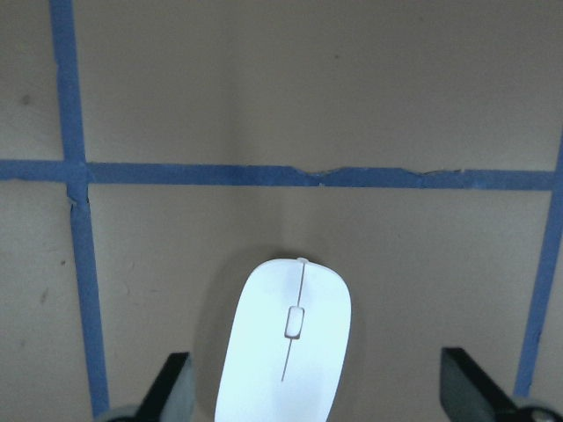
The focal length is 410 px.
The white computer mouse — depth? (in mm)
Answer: 198
